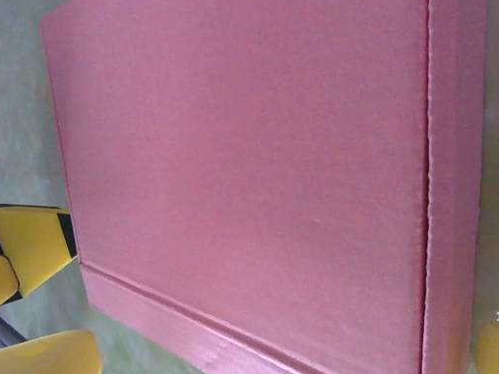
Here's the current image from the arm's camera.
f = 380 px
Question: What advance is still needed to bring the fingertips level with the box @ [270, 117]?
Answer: approximately 1.3 in

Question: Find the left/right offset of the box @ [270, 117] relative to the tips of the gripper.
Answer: 0.2 in left

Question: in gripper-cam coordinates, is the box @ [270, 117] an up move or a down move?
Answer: up

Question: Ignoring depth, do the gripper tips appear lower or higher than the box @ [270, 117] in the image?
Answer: lower

